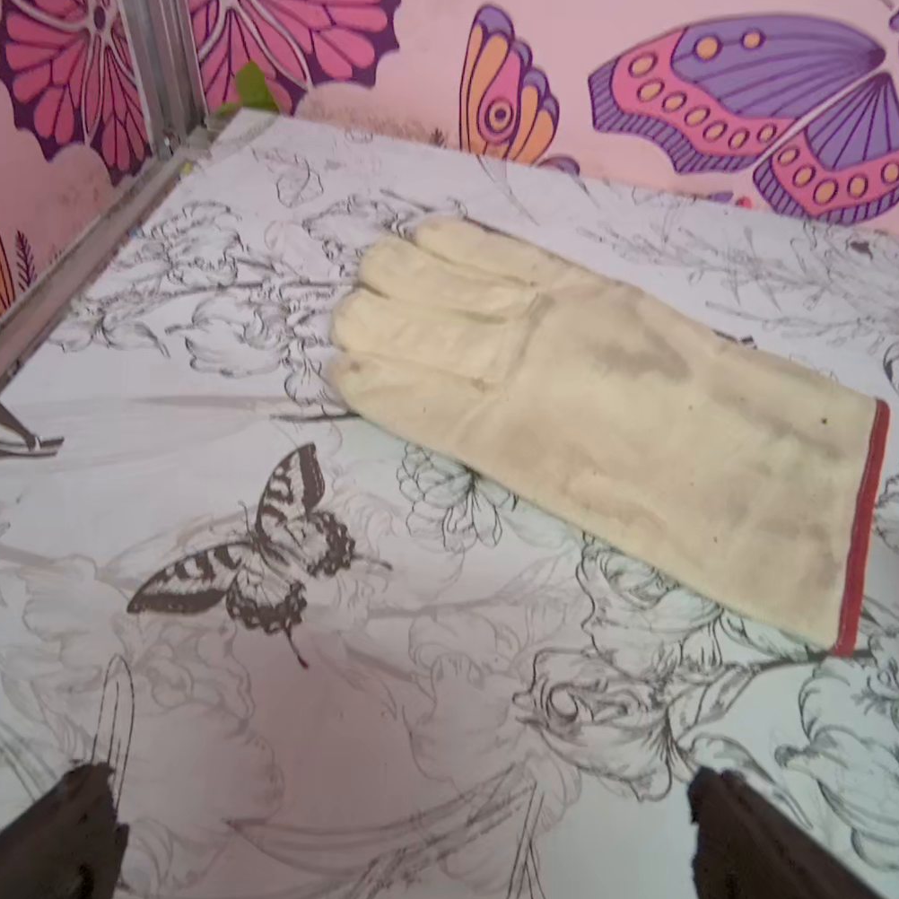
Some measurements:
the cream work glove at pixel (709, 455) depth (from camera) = 0.253 m
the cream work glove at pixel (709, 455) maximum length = 0.239 m
